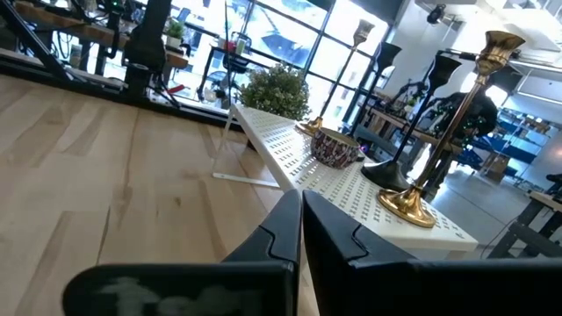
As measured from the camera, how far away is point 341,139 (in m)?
0.39

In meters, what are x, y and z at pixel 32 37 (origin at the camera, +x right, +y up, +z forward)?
(-0.476, 0.235, 0.550)

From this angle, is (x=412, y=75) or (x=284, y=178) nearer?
(x=284, y=178)

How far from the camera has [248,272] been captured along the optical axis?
0.115 feet

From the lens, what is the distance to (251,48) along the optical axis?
139.84 inches

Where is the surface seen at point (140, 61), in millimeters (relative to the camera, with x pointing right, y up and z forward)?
(-307, 218, 635)

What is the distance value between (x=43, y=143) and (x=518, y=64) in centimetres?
447.0

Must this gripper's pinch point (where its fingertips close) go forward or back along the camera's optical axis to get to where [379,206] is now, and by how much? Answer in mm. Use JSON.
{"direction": "forward", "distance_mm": 188}

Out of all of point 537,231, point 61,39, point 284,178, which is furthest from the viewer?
point 537,231

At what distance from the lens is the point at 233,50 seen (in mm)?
3120

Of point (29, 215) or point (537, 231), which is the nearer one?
point (29, 215)

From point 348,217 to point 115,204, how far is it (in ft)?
1.14

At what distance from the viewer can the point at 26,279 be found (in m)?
0.23

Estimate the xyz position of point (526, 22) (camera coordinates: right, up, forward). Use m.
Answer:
(2.524, 1.391, 2.900)

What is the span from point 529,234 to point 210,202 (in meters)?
2.83

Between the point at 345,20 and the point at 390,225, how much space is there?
3900 mm

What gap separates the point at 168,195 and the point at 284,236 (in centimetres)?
37.4

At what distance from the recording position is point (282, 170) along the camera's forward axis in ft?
0.93

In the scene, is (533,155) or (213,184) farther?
(533,155)

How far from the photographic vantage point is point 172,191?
0.42m

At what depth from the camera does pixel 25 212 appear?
287mm

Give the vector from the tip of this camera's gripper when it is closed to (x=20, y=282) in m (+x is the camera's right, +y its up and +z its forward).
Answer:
(-0.218, -0.081, 0.119)

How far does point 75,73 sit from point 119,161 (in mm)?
341

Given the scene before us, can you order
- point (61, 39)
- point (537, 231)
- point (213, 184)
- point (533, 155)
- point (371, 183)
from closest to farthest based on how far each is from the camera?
point (371, 183), point (213, 184), point (61, 39), point (537, 231), point (533, 155)

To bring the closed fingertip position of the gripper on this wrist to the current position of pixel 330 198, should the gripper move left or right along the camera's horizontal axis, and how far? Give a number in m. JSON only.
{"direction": "right", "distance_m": 0.037}

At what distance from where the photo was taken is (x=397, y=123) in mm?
2366

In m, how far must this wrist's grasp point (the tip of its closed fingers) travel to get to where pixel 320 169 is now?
0.23
